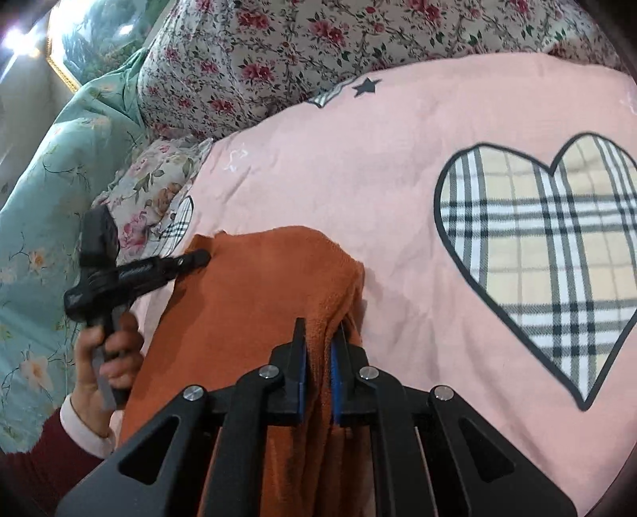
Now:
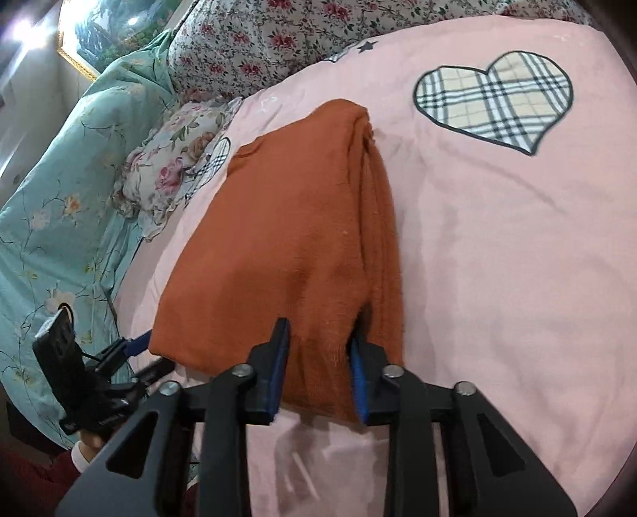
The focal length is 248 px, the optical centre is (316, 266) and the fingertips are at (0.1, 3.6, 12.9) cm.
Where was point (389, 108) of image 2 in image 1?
[397, 222]
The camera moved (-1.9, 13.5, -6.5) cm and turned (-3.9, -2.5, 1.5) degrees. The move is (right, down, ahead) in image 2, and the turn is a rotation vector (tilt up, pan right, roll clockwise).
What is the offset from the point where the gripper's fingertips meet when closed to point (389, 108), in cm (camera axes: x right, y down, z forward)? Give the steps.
Same point in image 1: (397, 222)
Lens distortion: too large to triangulate
Estimated depth ≈ 23.0 cm
Right of the camera ≈ 8.2 cm
Down from the camera ≈ -17.9 cm
Offset = (right, down, depth) - fingertips = (8.2, -17.9, 23.0) - (0.1, 3.6, 12.9) = (8.1, -21.5, 10.1) cm
Between the fingers? no
